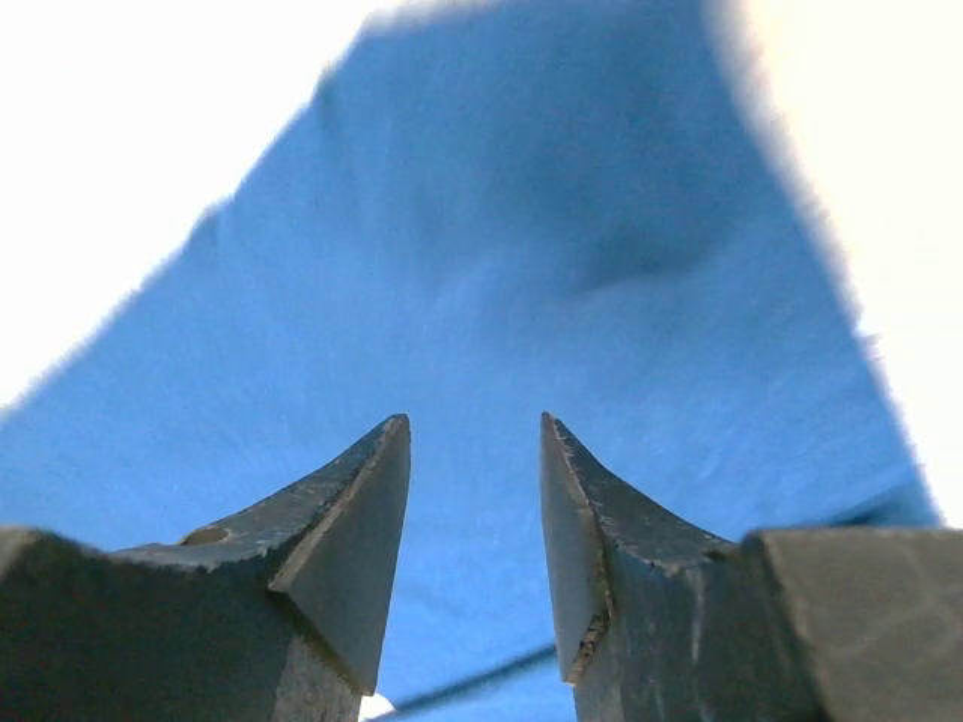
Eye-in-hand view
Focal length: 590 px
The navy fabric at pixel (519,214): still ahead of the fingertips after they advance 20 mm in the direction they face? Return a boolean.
True
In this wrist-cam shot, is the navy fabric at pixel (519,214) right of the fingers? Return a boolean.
True
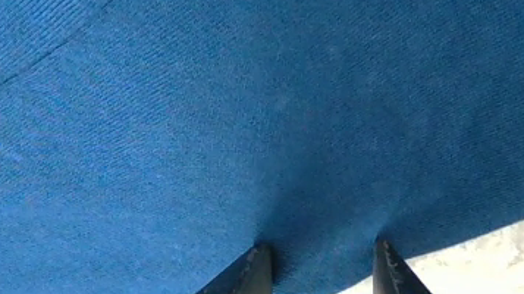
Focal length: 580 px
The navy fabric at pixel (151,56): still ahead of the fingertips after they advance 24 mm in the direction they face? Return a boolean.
False
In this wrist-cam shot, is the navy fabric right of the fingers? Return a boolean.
False
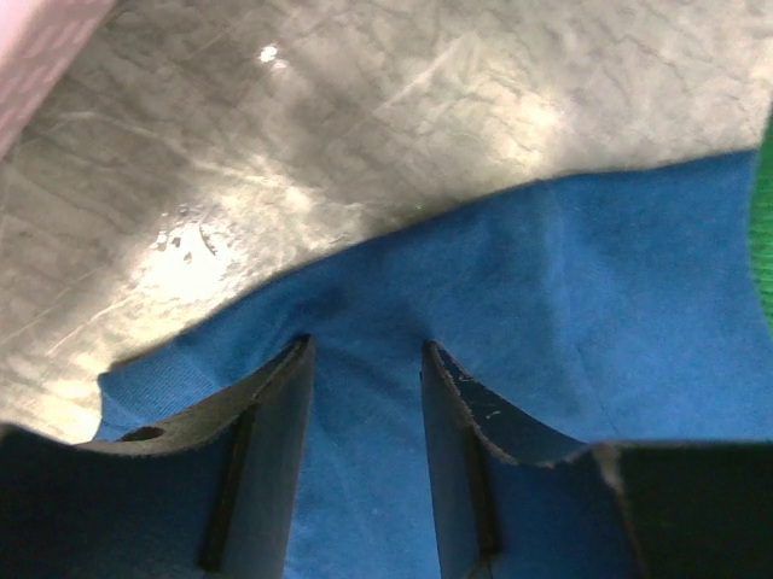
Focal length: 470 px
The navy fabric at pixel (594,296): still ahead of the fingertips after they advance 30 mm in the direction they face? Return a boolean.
False
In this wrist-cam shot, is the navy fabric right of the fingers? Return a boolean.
True
